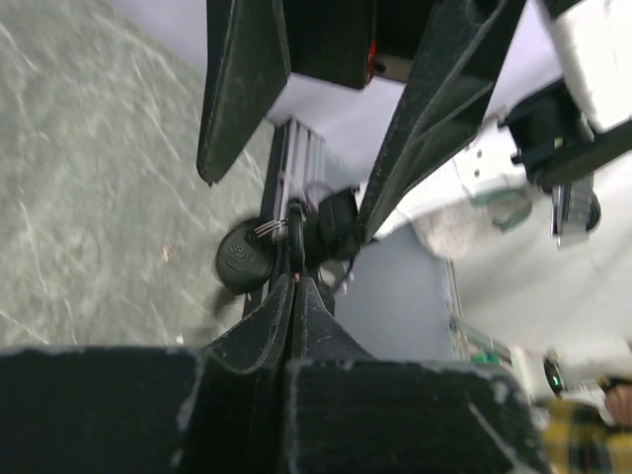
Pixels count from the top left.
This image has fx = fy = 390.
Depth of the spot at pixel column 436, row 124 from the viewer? About 14 cm.
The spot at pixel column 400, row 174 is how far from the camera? About 13 cm.
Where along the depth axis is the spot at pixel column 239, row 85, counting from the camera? About 15 cm.
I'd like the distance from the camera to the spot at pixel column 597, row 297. About 148 cm.
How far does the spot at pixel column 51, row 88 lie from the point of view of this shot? About 44 cm.
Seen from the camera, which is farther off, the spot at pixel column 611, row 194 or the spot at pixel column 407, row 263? The spot at pixel column 611, row 194.
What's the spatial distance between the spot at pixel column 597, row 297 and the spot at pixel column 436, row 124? About 173 cm.
